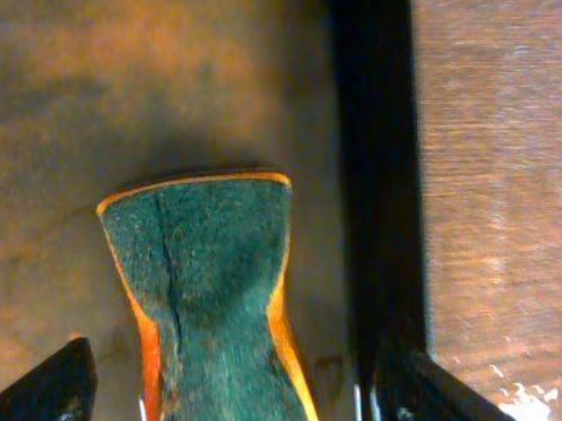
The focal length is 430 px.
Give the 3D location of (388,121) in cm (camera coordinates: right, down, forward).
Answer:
(3.7, -3.1, 15.3)

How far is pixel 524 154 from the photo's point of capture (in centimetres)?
16.7

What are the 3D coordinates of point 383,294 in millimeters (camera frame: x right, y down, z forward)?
(36, 29, 155)

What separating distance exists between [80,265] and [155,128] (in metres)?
0.05

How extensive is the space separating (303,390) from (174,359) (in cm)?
4.1

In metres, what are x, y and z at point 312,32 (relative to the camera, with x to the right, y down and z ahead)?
(0.011, -0.061, 0.147)

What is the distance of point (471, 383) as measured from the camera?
0.17m

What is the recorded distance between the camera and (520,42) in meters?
0.17

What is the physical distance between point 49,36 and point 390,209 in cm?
12.9

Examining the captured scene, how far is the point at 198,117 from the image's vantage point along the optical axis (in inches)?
5.56

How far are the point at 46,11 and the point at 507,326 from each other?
19.7cm

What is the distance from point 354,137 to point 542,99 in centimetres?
7.5

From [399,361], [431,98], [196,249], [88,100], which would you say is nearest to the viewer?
[399,361]

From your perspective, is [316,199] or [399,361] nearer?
[399,361]

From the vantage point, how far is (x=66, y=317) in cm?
13.6

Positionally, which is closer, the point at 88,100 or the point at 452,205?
the point at 88,100

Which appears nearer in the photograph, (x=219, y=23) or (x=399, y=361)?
(x=399, y=361)

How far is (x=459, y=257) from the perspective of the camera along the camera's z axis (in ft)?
0.54

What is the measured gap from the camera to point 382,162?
153mm

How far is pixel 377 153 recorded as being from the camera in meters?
0.15

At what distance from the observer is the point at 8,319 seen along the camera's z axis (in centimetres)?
13.2

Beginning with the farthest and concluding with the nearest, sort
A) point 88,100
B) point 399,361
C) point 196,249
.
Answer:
point 88,100 > point 196,249 > point 399,361

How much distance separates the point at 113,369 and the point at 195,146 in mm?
80
